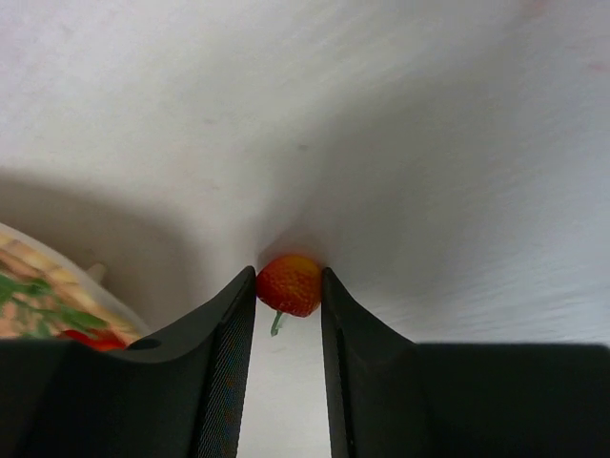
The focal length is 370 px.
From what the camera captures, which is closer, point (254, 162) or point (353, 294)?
point (254, 162)

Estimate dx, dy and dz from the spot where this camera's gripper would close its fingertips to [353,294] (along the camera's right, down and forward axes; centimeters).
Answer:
(2.6, 0.8, 0.2)

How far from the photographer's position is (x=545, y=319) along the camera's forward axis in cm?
14.2

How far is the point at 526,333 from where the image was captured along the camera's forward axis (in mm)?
149

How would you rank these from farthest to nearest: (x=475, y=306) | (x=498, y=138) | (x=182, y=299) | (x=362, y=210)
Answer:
(x=182, y=299), (x=475, y=306), (x=362, y=210), (x=498, y=138)

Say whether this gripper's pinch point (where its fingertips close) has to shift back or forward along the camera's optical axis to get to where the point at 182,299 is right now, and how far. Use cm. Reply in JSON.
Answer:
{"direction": "forward", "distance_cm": 2.6}

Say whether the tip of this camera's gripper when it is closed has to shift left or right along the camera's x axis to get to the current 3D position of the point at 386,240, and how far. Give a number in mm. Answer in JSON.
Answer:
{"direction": "right", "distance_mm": 34}

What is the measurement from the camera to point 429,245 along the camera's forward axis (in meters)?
0.128

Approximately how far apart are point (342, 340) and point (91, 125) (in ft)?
0.340

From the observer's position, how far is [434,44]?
3.43 inches

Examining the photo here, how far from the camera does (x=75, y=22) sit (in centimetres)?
9.8

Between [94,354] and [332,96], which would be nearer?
[94,354]

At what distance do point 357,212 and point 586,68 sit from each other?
0.068m

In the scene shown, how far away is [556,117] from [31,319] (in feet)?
0.750

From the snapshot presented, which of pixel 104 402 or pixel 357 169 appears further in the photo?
pixel 357 169

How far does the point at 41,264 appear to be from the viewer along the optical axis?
0.114m

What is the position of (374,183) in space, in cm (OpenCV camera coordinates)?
(2.1, -1.6, 11.5)

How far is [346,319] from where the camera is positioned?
0.094 m

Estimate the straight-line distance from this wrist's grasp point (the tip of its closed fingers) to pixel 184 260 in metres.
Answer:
0.045

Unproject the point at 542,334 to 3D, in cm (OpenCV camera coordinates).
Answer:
(9.5, 4.0, 14.8)

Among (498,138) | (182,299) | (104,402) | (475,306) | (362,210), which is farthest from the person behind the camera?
(182,299)

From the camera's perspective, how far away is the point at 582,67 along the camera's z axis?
8.5cm

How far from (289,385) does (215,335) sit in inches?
5.42

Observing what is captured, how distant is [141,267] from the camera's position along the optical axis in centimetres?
16.4

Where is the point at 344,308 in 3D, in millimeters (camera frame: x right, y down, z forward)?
(11, 20, 103)

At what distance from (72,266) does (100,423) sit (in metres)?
0.099
